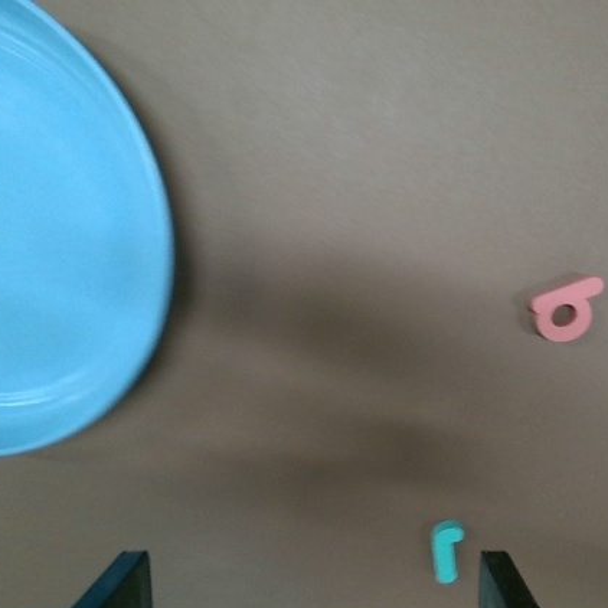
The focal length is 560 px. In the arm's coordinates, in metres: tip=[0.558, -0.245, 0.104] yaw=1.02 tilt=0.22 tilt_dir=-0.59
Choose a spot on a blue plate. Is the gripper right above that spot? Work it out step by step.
Blue plate: at (28, 219)
Spot straight below the gripper: (331, 412)
Gap right in the image: about -0.127 m
Gap up in the image: about 0.094 m
Image right, in the arm's axes = (cos(yaw), sin(yaw)) = (cos(1.02), sin(1.02)) = (0.523, 0.852)
Image up, in the arm's axes = (-sin(yaw), cos(yaw)) = (-0.852, 0.523)
Move = gap right * image right + gap up * image up = -0.127 * (0.523, 0.852) + 0.094 * (-0.852, 0.523) = (-0.147, -0.059) m
New position = tip + move = (0.558, -0.245) + (-0.147, -0.059) = (0.411, -0.304) m
Distance to move = sqrt((-0.147)^2 + (-0.059)^2) = 0.158 m
Lined up (within 0.02 m)? 0.158 >= 0.02, so no
